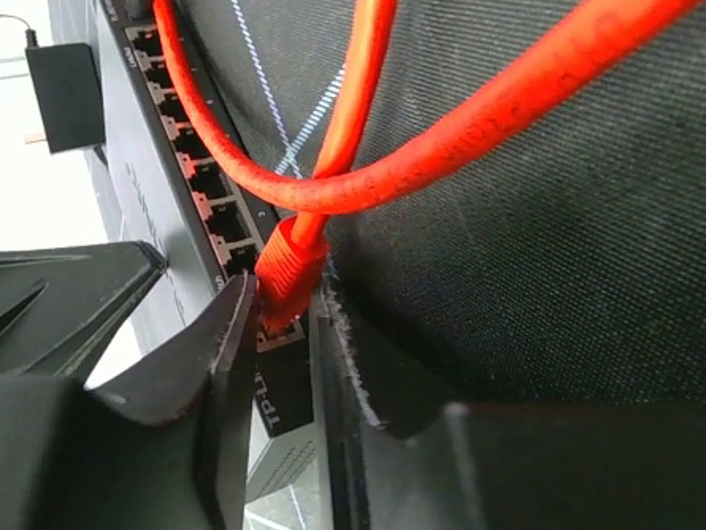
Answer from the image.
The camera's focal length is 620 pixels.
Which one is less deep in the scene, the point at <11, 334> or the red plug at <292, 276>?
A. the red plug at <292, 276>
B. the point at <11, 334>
A.
